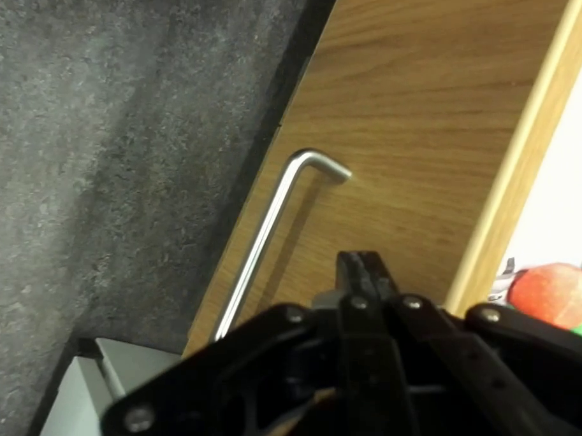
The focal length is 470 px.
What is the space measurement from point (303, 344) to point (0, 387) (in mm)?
958

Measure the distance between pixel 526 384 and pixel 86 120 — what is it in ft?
2.885

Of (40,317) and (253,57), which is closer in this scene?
(40,317)

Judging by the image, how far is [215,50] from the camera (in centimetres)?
94.5

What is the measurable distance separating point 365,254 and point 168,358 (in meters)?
0.888

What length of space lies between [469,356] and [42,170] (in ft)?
2.884

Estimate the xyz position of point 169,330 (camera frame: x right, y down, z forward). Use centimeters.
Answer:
(-26.4, 24.5, 100.1)

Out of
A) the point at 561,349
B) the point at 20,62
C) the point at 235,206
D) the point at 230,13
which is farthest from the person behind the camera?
the point at 235,206

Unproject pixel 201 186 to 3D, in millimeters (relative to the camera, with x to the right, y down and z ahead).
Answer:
(-190, -66, 987)

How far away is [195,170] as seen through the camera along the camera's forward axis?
974 mm

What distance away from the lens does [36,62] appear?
2.573 ft

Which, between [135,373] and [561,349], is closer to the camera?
[561,349]

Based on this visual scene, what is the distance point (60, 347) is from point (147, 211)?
0.314 m

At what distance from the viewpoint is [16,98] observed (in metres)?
0.779

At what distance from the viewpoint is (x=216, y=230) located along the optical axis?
1021 millimetres

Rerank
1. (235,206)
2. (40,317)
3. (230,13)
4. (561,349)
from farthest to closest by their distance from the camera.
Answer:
(235,206)
(230,13)
(40,317)
(561,349)

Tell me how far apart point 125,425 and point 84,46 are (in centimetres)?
88.1

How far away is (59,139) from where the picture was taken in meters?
0.828

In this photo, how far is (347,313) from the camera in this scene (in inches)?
4.82

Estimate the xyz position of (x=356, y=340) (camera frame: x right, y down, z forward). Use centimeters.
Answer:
(1.4, 2.7, 10.3)

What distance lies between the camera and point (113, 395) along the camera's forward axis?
0.722 m

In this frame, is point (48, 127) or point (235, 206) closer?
point (48, 127)

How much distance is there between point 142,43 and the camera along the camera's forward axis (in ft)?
2.855
